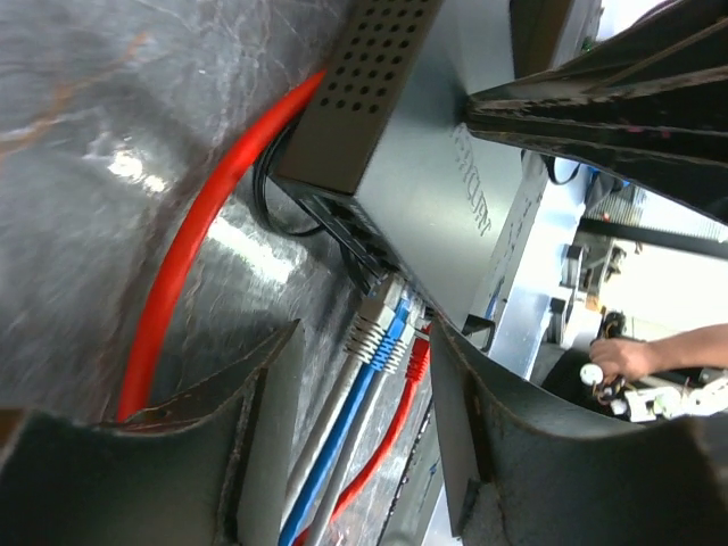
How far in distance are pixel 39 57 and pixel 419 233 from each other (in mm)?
106

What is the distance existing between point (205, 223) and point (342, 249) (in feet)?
0.231

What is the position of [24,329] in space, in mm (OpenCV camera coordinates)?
(-64, 10, 82)

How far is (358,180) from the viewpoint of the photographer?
0.360 ft

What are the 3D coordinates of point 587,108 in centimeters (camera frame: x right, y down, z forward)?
(5.8, -4.5, 11.9)

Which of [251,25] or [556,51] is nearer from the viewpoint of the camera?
[251,25]

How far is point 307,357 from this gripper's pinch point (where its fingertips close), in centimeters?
3.1

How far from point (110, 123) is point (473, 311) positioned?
1.025ft

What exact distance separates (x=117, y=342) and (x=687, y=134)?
0.142m

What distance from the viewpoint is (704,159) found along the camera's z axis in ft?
0.348

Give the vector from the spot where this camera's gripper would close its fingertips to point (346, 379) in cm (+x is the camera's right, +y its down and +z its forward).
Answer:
(-0.7, 1.8, 0.8)

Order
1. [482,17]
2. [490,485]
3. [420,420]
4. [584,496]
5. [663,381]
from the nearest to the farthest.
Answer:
[584,496] → [490,485] → [482,17] → [420,420] → [663,381]

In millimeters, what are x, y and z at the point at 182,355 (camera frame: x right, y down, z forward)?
(-49, 21, 116)

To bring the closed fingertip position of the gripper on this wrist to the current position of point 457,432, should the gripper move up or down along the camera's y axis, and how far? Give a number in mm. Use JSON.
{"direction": "down", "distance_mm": 17}

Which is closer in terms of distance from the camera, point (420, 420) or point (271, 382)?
point (271, 382)

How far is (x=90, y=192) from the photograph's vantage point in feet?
0.282

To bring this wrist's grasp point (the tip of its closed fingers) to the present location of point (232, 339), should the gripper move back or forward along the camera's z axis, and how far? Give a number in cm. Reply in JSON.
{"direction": "back", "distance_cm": 1.9}

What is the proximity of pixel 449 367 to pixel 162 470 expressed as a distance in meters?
0.075

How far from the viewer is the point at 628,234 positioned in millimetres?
4193

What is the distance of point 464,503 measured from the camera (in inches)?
3.74

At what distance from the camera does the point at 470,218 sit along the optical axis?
191 millimetres

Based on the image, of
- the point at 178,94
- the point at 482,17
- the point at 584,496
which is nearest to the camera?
the point at 584,496

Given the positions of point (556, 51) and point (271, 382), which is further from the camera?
point (556, 51)

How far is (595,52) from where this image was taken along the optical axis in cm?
13.8

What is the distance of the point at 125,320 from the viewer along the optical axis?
99mm

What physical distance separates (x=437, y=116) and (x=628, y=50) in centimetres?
6.3

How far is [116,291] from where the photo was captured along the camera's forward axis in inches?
3.76
